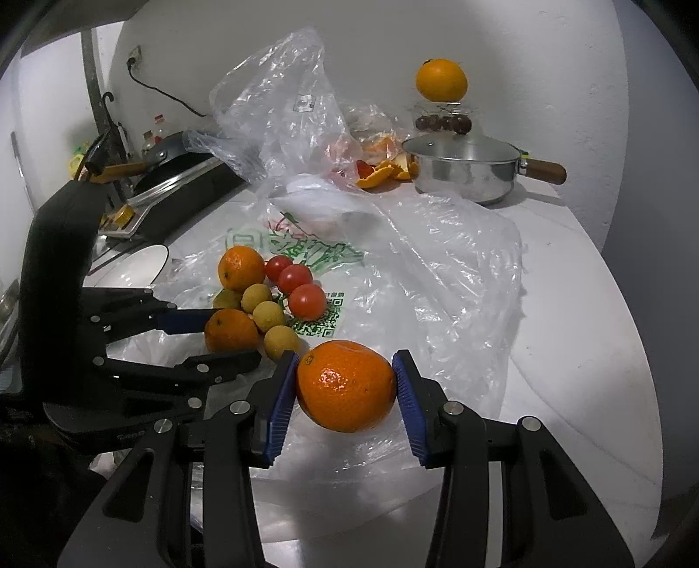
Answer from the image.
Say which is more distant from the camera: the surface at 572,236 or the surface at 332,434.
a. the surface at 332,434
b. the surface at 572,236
b. the surface at 572,236
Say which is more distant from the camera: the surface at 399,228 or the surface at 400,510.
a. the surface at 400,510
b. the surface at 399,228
b. the surface at 399,228
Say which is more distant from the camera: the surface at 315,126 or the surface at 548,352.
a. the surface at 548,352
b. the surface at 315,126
b. the surface at 315,126
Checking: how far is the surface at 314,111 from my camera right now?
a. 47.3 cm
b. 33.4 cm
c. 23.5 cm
b. 33.4 cm
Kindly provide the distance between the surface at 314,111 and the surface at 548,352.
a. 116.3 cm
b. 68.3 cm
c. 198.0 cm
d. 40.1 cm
d. 40.1 cm
